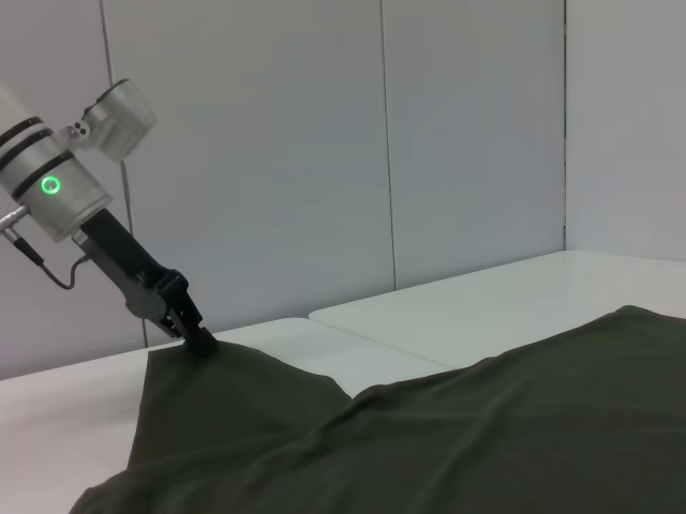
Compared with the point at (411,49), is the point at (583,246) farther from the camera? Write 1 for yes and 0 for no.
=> 1
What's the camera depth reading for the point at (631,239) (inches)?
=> 43.5 inches.
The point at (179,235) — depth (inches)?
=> 32.1 inches.
